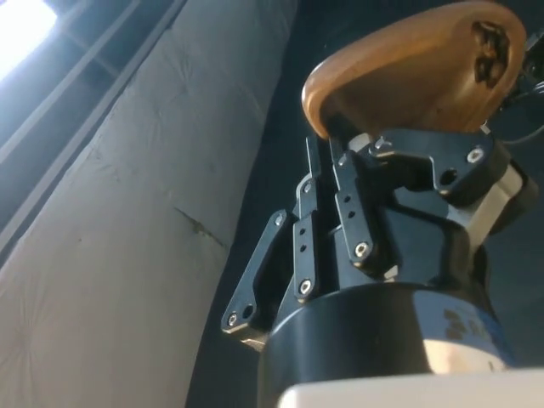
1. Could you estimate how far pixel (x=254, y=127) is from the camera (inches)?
Close to 115.0 inches.
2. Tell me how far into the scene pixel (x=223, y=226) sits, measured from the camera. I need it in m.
That's 2.454 metres.
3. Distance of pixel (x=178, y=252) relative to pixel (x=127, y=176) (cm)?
About 38.1 centimetres.
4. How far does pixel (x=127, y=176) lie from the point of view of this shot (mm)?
The depth is 2119 millimetres.
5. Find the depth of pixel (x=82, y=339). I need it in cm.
It's about 173.6 centimetres away.
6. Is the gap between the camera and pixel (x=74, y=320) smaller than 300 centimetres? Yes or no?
yes
